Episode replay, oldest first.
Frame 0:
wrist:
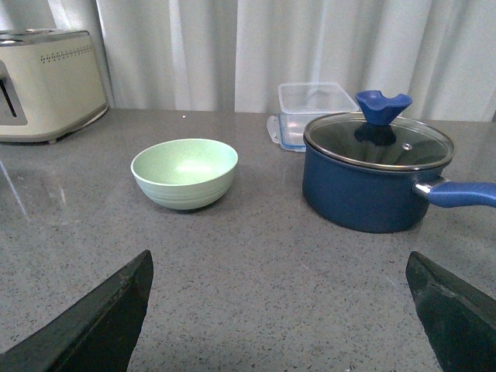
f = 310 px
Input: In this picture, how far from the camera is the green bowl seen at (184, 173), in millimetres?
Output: 445 millimeters
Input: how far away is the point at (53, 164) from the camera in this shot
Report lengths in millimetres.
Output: 514 millimeters
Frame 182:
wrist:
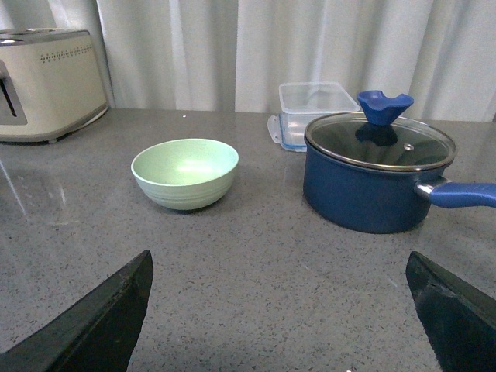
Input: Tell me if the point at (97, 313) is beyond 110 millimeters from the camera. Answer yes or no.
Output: no
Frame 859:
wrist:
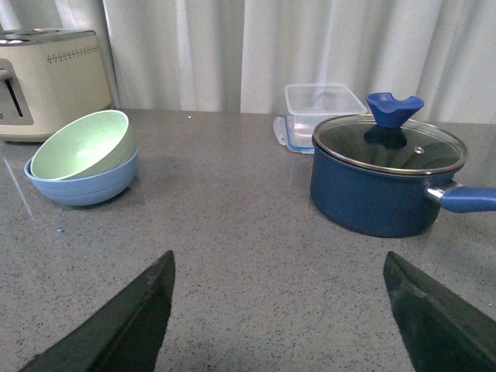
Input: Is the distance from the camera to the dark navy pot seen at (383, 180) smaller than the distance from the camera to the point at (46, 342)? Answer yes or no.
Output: no
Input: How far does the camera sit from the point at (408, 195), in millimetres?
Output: 307 millimeters
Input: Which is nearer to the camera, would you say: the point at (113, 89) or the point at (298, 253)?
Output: the point at (298, 253)
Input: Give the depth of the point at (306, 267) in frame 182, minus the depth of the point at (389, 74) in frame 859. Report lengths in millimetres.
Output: -353 millimeters
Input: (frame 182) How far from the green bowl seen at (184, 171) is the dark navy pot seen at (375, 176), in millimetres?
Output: 259 millimeters
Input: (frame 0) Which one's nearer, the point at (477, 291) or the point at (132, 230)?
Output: the point at (477, 291)
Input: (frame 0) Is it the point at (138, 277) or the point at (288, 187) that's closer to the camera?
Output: the point at (138, 277)
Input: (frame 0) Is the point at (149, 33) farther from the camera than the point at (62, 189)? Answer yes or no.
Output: yes
